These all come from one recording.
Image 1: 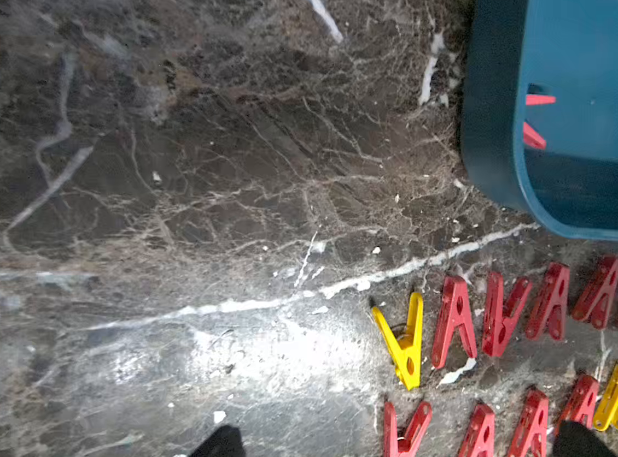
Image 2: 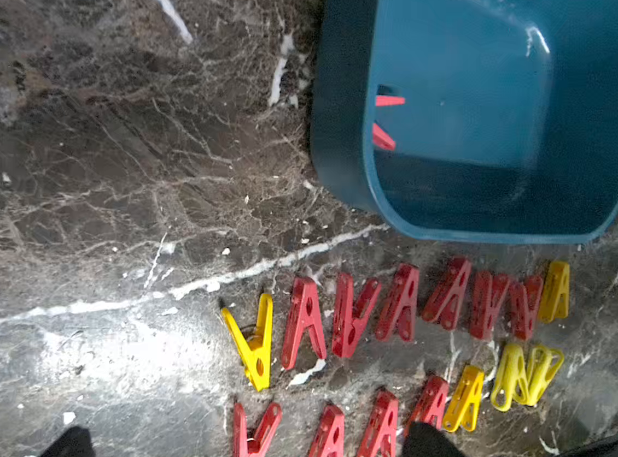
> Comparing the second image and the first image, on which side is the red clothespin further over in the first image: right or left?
Right.
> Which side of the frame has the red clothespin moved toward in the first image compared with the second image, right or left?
Right.
